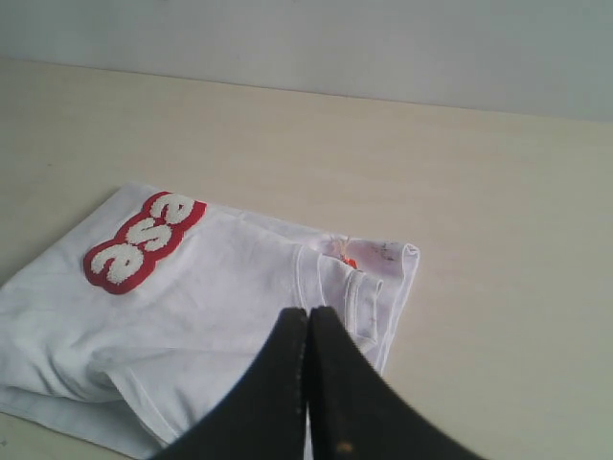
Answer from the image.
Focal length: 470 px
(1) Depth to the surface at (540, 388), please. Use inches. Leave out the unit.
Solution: 14
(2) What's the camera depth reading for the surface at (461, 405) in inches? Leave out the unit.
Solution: 14
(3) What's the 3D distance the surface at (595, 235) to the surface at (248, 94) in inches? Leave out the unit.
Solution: 18
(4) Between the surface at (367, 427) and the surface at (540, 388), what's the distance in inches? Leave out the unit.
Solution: 13
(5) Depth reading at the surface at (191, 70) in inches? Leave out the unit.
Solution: 28
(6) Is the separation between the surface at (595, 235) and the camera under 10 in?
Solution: no
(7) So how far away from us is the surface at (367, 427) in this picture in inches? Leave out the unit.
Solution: 3
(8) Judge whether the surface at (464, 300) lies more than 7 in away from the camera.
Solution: yes
